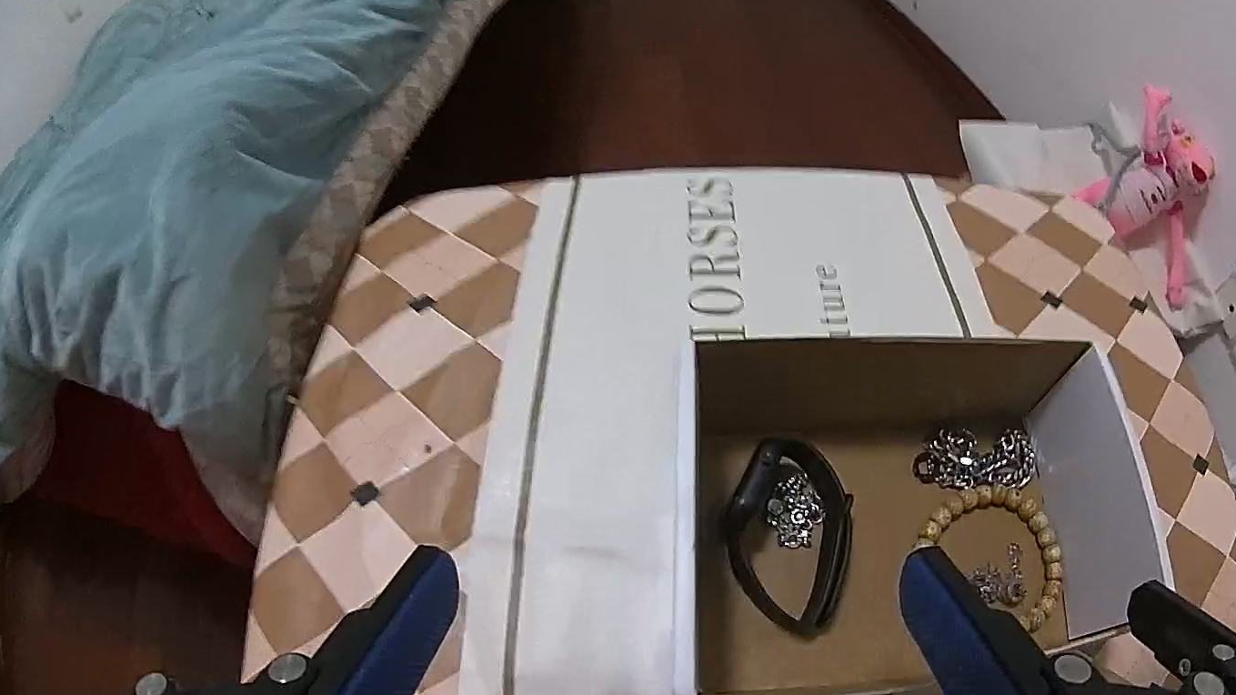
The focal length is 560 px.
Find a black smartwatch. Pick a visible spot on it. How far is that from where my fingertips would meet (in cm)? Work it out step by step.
Where the fingertips would meet: at (673, 535), depth: about 13.1 cm
Black smartwatch: at (764, 471), depth: about 20.6 cm
Forward = object depth - fingertip depth = 20.6 - 13.1 = 7.5 cm
Right of the fingertips: about 3.4 cm
Down from the fingertips: about -0.4 cm
Straight-line distance = sqrt(forward^2 + right^2 + down^2) = sqrt(7.5^2 + 3.4^2 + (-0.4)^2) = 8.2 cm
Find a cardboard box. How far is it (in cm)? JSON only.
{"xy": [865, 401], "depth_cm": 22.6}
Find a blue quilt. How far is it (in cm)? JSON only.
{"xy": [299, 32], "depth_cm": 32.6}
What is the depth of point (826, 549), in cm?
20.8
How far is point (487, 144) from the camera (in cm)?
114.4
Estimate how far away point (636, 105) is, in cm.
119.2
